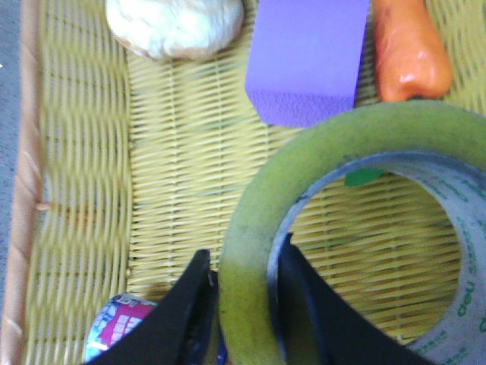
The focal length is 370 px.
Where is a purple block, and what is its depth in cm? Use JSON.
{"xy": [302, 68], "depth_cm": 20.3}
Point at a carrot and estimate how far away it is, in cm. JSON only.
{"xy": [412, 65], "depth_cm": 21.2}
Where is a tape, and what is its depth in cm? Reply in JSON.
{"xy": [430, 142], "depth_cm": 10.1}
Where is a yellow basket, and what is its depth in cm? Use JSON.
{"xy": [140, 151], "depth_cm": 28.3}
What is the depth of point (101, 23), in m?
0.288
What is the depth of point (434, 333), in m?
0.142
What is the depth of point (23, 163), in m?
0.237
